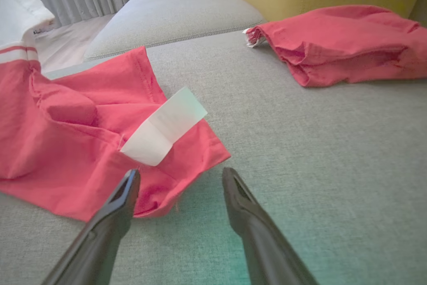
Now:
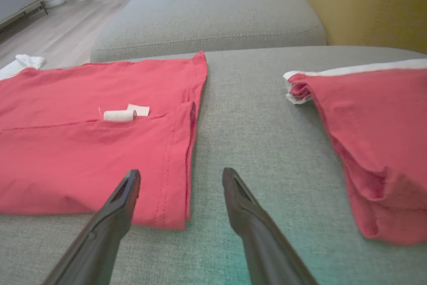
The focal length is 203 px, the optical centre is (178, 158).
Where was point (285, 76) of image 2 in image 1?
[244, 32]
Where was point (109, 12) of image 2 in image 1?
[79, 44]
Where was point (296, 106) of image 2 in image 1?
[254, 50]
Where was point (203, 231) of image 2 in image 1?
[213, 104]
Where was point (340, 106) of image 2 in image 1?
[277, 32]
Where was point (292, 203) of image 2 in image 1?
[261, 84]
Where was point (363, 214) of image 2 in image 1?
[301, 78]
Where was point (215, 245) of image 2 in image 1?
[222, 107]
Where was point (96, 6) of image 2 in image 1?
[65, 40]
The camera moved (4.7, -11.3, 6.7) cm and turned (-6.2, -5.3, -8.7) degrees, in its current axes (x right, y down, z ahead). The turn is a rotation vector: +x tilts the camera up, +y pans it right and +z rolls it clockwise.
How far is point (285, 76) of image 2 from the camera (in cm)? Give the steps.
Same point in image 1: (244, 32)
Lens distortion: small
With the camera's turn undone = (244, 32) rotated by (6.2, 5.3, 8.7) degrees = (294, 8)
Parallax in y = 8 − 76 = -68 px
Pixels from centre = 8 − 158 = -150 px
Depth = (focal length × move down − pixels from centre × move ahead) ÷ parallax = (203 × (-11.3) − (-150) × 6.7) ÷ (-68) = (-2293.9 − (-1005)) ÷ (-68) = -1288.9 ÷ (-68) = 19.0 cm
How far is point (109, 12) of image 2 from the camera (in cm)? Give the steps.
Same point in image 1: (79, 44)
Lens distortion: small
With the camera's turn undone = (79, 44) rotated by (6.2, 5.3, 8.7) degrees = (115, 5)
Parallax in y = 5 − 12 = -7 px, too small to triangulate
Depth ≈ 191.2 cm
